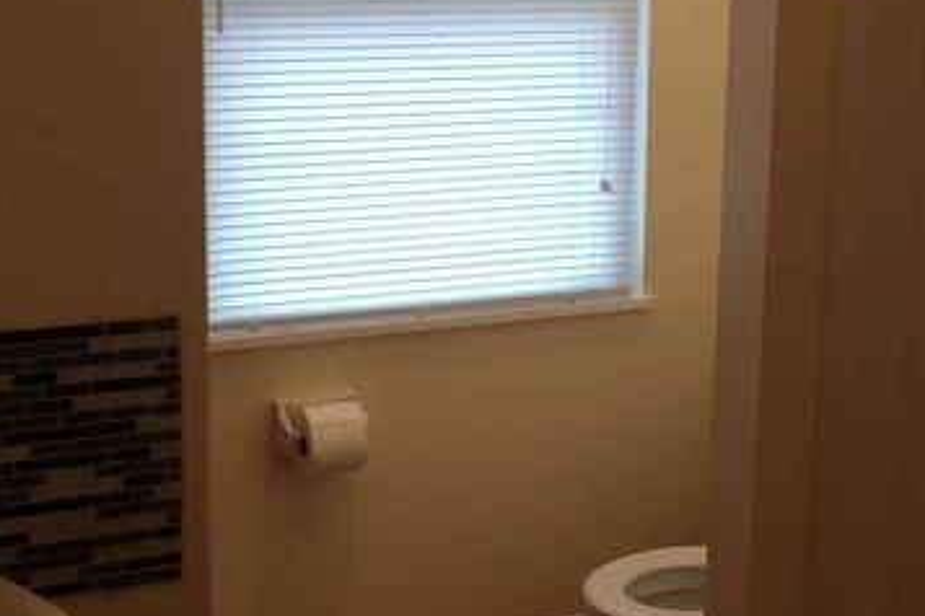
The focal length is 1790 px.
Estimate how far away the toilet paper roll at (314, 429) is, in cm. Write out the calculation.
Edges: (272, 433), (370, 433)
Real span ≈ 18.1 cm
Apparent span = 370 - 272 = 98 px
Depth = focal length × real span / apparent span = 1790 × 18.1 / 98 = 330.6 cm
